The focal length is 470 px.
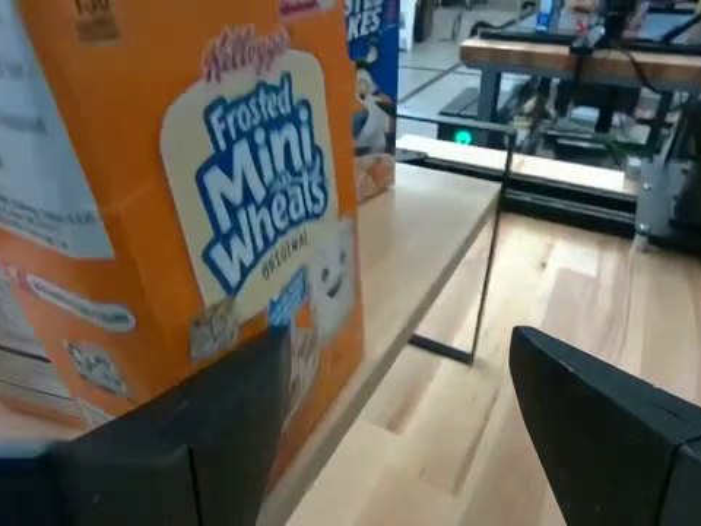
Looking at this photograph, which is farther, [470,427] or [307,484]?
[470,427]

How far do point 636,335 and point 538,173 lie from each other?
0.316 metres

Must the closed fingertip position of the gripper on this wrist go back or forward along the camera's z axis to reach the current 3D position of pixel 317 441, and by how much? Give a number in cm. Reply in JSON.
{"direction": "forward", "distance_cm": 2.7}

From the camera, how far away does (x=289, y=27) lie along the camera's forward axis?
91 millimetres

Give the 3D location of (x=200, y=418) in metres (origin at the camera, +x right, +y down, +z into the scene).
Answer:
(-0.021, 0.021, 0.065)

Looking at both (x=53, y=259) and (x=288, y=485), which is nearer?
(x=53, y=259)

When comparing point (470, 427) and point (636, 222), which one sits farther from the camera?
point (636, 222)

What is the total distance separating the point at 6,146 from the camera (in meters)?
0.070

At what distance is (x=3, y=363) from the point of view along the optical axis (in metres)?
0.128

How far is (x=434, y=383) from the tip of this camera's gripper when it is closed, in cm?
24.7

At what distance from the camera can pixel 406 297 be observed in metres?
0.190

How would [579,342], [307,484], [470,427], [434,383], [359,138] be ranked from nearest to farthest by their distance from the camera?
[307,484]
[359,138]
[470,427]
[434,383]
[579,342]

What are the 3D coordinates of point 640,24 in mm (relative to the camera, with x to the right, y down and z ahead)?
(860, -708, 1371)

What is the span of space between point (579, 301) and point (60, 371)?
40.6cm

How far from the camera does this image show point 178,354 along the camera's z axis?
0.270ft

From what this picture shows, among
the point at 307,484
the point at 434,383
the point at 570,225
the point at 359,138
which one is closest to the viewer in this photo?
the point at 307,484

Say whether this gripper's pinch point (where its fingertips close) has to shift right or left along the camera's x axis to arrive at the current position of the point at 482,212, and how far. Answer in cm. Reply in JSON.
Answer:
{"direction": "right", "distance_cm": 5.7}

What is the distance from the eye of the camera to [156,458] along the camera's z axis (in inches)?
2.07

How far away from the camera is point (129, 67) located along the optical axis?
0.211 feet

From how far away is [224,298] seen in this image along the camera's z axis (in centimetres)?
8.8

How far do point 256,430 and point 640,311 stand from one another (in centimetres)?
41.4

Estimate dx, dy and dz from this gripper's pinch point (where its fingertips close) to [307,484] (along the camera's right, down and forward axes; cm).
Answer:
(-2.5, 4.3, 2.4)

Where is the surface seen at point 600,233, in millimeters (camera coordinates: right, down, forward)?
(274, -33, 507)

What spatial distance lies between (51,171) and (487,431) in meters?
0.299

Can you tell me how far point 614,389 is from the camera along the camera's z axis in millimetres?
72

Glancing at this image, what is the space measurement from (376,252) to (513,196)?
386 millimetres

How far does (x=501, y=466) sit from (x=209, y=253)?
10.44 inches
